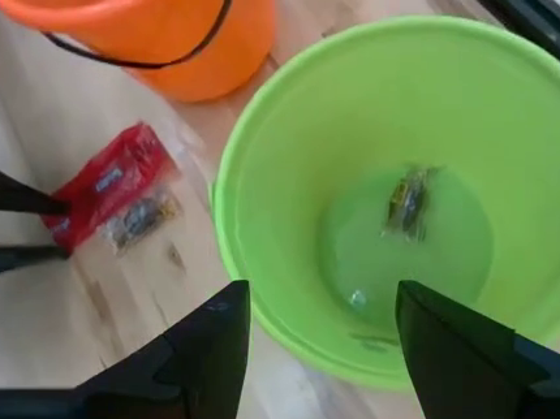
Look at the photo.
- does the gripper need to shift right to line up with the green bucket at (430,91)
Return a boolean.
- True
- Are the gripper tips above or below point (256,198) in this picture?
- Below
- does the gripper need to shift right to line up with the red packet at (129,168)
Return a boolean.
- False
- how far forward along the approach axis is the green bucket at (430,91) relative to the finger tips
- 0.115 m
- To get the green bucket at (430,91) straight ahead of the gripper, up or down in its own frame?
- Up
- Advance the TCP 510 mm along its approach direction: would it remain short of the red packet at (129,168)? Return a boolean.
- False
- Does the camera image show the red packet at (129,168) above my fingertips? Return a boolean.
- True
